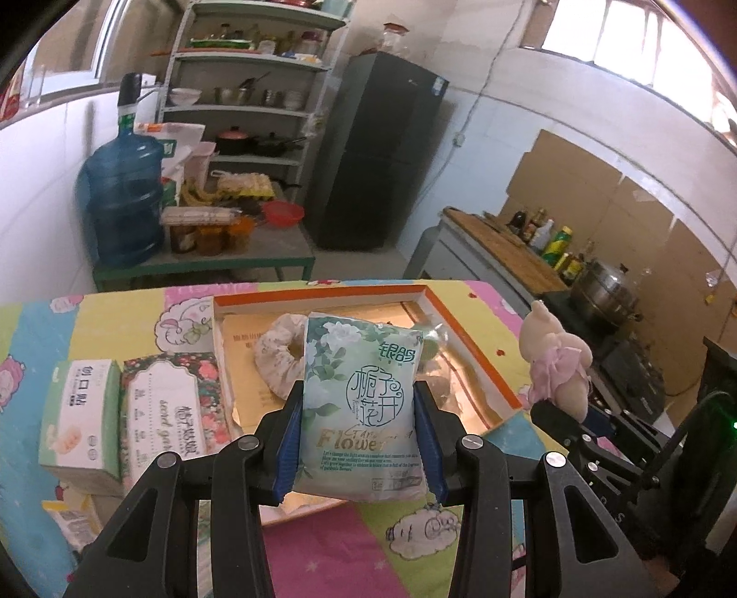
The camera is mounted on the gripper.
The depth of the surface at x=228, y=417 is 18.9 centimetres.
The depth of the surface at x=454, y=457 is 6.9 centimetres.
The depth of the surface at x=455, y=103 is 158.5 centimetres.
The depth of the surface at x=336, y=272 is 192.2 centimetres.
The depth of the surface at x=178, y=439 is 14.0 centimetres.
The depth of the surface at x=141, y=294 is 27.7 centimetres.
